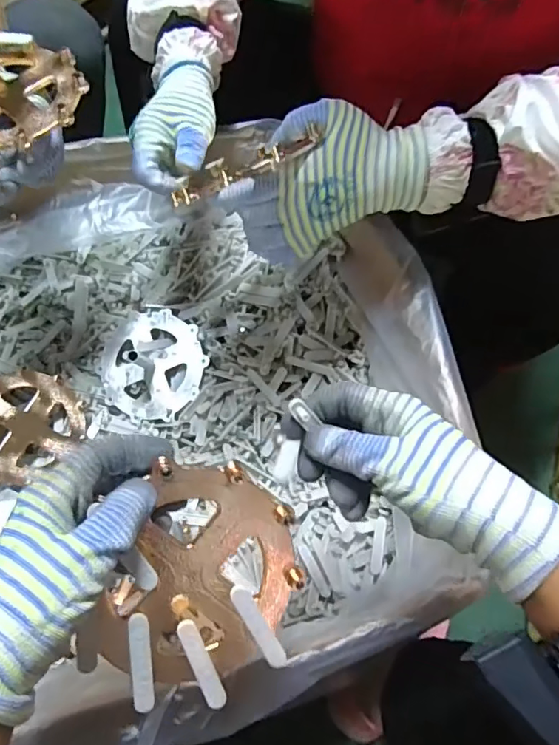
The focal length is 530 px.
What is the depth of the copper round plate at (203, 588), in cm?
30.3
